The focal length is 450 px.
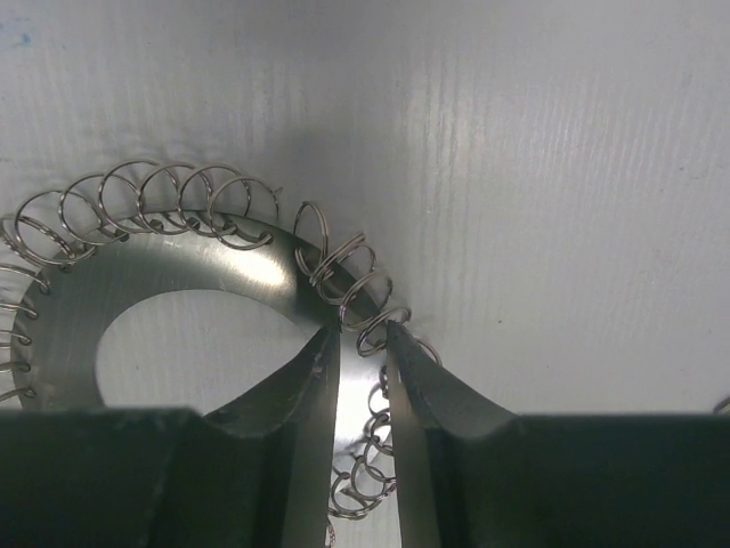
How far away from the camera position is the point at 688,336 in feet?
0.546

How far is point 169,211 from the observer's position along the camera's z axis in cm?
13.9

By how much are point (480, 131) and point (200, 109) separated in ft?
0.272

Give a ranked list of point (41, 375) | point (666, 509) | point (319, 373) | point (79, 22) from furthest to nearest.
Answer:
1. point (41, 375)
2. point (79, 22)
3. point (319, 373)
4. point (666, 509)

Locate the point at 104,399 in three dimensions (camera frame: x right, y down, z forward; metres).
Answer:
(-0.098, 0.045, 0.166)

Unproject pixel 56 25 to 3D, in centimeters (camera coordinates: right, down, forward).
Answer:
(-8.3, -6.8, 11.8)

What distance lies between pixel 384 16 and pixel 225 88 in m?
0.049

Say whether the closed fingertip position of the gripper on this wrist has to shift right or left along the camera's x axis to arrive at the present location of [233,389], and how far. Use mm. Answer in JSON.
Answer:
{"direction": "left", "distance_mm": 49}

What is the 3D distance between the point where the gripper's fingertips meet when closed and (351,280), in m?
0.018

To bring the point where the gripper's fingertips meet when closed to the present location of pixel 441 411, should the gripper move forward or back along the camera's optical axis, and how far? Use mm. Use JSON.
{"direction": "back", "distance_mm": 72}

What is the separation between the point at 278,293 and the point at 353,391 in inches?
1.88

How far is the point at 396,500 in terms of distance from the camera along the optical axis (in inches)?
7.60

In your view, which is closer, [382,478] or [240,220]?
[240,220]

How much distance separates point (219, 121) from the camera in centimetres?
12.9

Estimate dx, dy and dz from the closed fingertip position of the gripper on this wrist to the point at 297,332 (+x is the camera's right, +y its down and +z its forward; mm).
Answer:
(-23, 1, 9)

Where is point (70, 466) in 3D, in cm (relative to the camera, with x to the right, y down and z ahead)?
(-2.1, 1.3, 3.1)

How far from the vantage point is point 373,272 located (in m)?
0.150

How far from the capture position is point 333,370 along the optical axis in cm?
11.7

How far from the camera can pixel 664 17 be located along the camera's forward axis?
124 mm

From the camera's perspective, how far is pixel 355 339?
0.525 feet

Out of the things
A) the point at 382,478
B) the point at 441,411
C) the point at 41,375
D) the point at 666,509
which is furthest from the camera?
the point at 382,478

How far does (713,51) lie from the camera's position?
0.128m

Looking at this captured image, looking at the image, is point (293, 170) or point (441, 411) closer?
point (441, 411)

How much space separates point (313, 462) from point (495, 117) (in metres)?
0.109

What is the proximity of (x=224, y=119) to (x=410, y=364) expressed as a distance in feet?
0.288

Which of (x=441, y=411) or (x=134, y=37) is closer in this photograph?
(x=441, y=411)

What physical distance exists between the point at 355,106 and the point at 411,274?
0.056m
